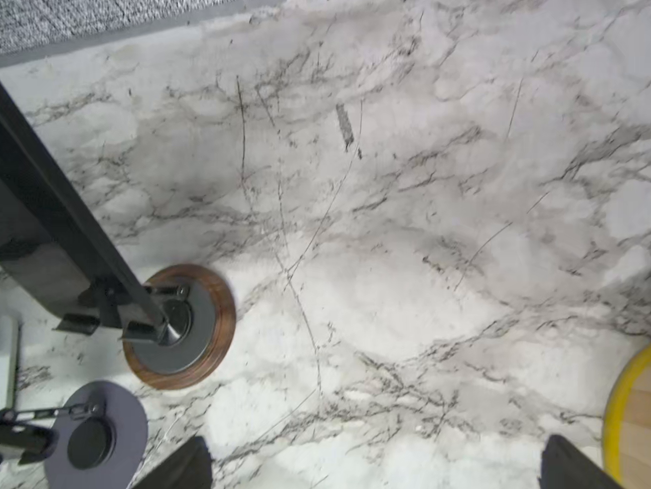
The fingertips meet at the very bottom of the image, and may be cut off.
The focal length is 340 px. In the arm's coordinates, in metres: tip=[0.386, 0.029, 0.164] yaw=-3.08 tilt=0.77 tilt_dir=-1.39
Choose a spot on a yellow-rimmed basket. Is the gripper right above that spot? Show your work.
Yellow-rimmed basket: pixel (636, 419)
Spot straight below the gripper: (400, 411)
Error right in the picture ~ 0.139 m
Error up in the picture ~ 0.000 m
Picture right, in the arm's axes = (cos(yaw), sin(yaw)) = (cos(-3.08), sin(-3.08)) = (-0.998, -0.062)
Picture up, in the arm's axes = (-sin(yaw), cos(yaw)) = (0.062, -0.998)
Move = error right * picture right + error up * picture up = 0.139 * (-0.998, -0.062) + 0.000 * (0.062, -0.998) = (-0.139, -0.009) m
New position = tip + move = (0.386, 0.029) + (-0.139, -0.009) = (0.247, 0.020) m
Distance to move = sqrt((-0.139)**2 + (-0.009)**2) = 0.139 m
Lined up (within 0.02 m)? 0.139 >= 0.02, so no
